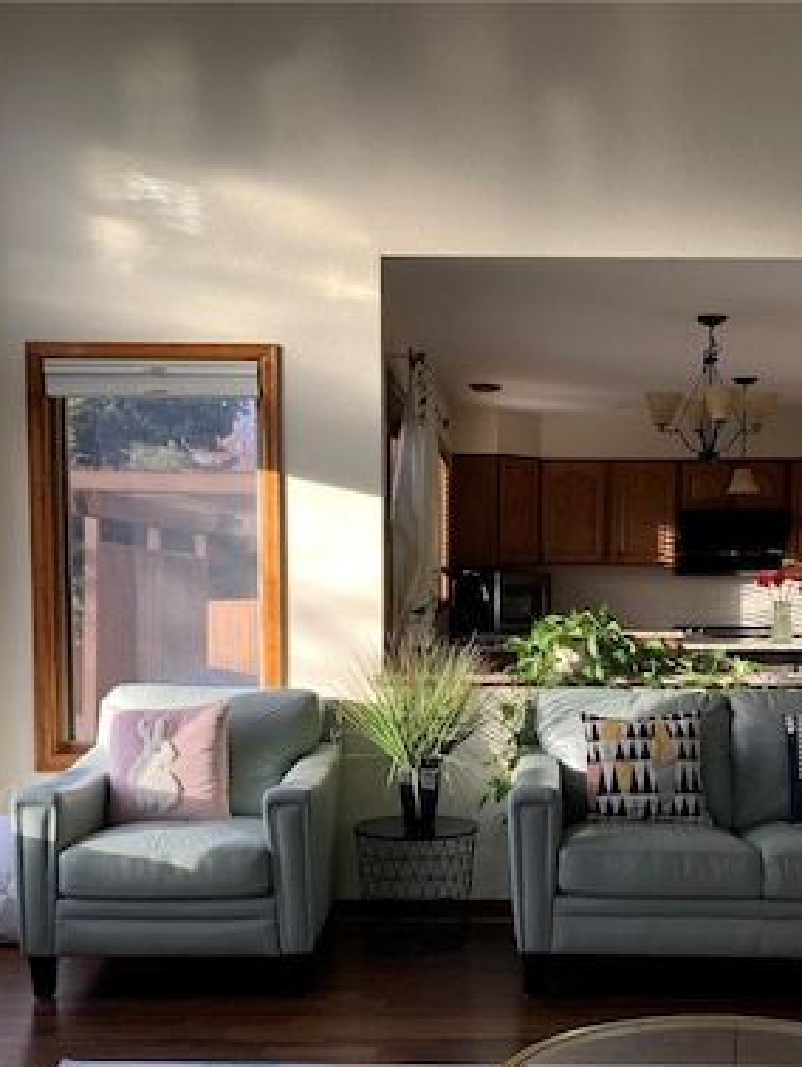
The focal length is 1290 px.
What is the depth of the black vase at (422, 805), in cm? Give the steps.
Edges: (426, 761), (425, 839)
Actual size ~ 25.5 cm
Size in the image = sqrt((426 - 425)**2 + (839 - 761)**2) = 78 px
Distance from the camera = focal length * actual size / size in the image = 1290 * 25.5 / 78 = 421.7 cm
